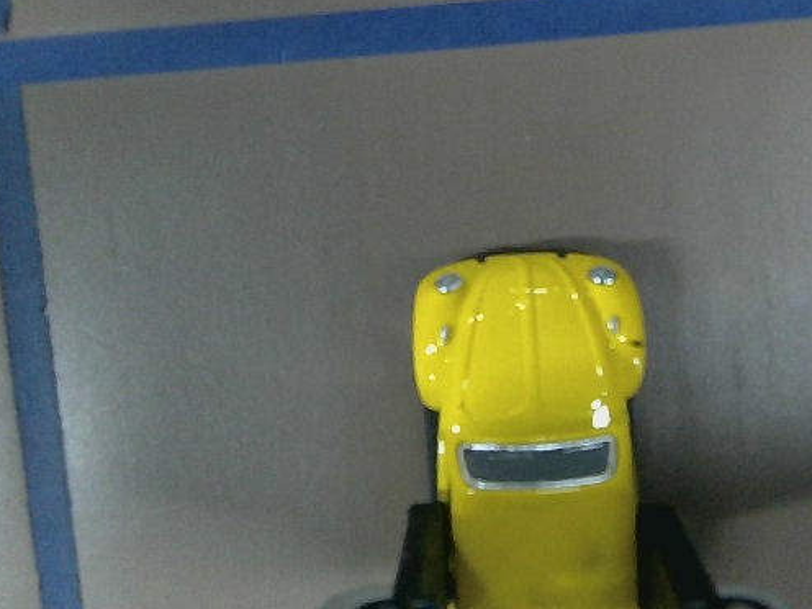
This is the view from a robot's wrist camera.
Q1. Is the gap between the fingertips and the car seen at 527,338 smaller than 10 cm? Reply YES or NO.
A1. YES

